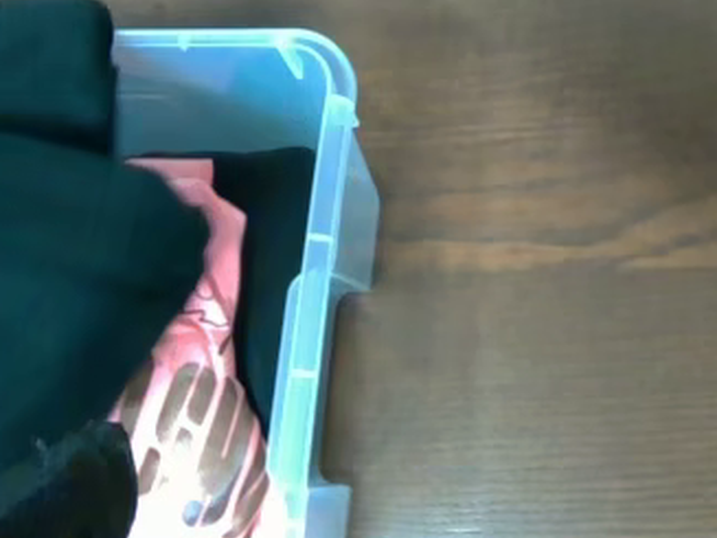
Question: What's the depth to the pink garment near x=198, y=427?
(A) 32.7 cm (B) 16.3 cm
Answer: A

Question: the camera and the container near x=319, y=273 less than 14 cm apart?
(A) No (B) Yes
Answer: A

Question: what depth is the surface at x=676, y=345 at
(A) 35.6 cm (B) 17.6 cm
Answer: A

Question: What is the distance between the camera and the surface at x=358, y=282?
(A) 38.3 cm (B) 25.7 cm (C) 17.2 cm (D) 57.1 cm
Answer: A

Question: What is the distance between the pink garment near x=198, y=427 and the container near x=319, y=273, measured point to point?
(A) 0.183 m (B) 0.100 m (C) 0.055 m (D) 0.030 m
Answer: B

